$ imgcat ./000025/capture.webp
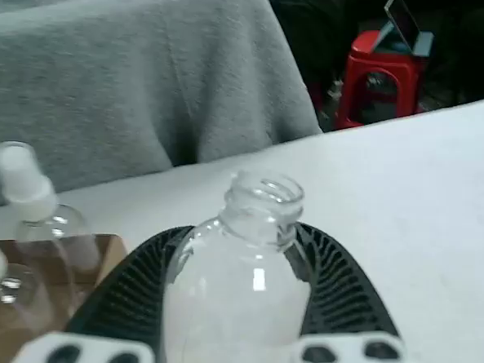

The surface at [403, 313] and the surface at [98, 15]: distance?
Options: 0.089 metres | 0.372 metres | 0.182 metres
0.372 metres

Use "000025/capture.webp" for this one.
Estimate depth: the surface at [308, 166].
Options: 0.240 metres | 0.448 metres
0.448 metres

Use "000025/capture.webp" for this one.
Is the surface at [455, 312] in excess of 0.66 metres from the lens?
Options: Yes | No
No

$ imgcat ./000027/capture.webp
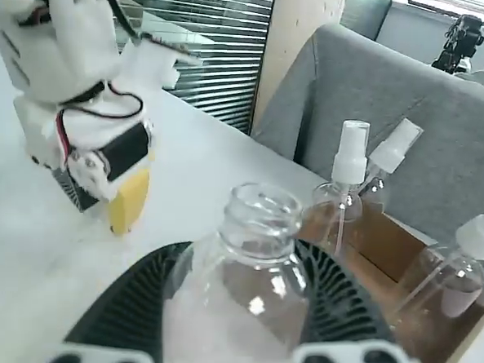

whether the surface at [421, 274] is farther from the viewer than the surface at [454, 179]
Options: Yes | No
No

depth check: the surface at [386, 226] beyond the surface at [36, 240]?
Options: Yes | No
Yes

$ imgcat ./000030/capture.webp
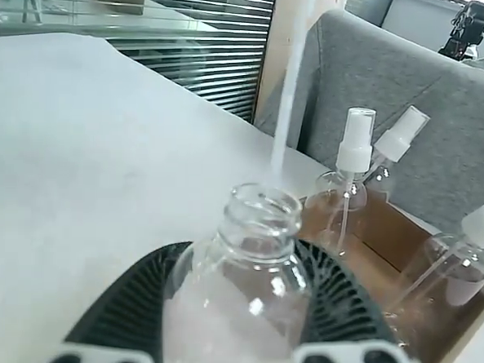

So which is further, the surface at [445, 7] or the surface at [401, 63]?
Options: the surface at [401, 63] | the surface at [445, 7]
the surface at [445, 7]

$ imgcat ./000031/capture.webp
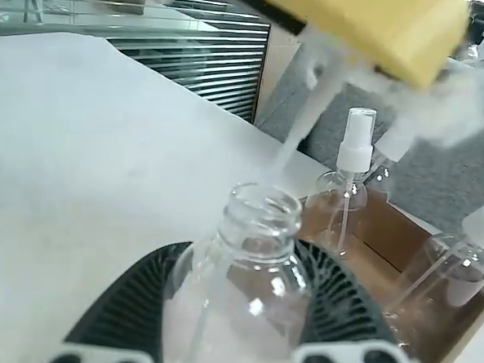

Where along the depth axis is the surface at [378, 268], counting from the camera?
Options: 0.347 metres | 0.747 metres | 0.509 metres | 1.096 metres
0.347 metres

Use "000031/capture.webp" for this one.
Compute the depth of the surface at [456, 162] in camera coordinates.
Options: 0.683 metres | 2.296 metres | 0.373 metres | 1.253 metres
0.373 metres

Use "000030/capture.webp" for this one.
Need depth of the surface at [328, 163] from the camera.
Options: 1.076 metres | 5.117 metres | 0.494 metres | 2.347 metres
0.494 metres

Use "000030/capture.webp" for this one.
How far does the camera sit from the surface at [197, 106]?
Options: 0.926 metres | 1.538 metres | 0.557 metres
0.557 metres

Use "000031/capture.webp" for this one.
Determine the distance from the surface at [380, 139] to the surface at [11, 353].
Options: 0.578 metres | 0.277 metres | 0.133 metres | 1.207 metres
0.277 metres

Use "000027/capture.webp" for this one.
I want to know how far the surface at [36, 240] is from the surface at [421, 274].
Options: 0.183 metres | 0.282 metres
0.282 metres

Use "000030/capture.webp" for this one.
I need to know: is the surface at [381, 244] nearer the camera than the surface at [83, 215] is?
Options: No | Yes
No

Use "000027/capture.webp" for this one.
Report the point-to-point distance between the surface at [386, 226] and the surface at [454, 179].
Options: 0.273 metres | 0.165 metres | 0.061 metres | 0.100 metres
0.100 metres

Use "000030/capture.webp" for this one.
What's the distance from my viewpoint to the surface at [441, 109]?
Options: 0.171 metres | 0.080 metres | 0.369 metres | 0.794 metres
0.369 metres

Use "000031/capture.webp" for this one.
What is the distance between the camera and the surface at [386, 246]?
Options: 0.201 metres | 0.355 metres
0.355 metres

